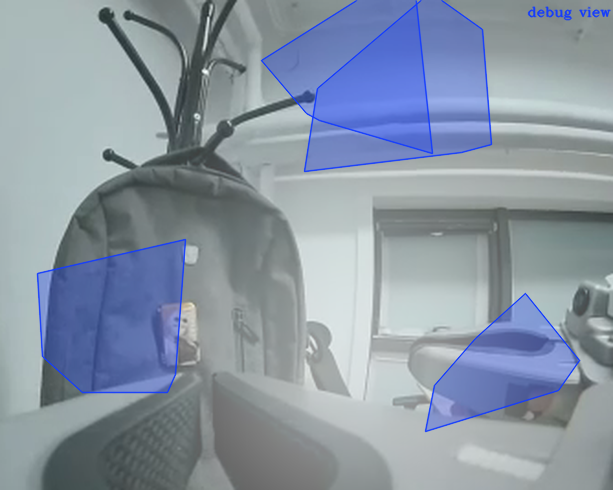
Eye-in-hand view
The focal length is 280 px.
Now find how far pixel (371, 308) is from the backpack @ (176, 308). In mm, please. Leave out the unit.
1558
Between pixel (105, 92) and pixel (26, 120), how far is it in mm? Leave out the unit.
443
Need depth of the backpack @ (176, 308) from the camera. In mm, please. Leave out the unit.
272
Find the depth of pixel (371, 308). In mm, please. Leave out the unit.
1704
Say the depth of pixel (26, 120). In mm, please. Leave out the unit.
548
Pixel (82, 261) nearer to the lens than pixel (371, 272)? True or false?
True.
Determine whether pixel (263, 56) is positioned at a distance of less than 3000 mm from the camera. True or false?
True.
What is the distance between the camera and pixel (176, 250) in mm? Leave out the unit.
293
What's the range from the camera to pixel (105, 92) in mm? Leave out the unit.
900
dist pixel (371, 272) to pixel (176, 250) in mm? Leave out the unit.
1553
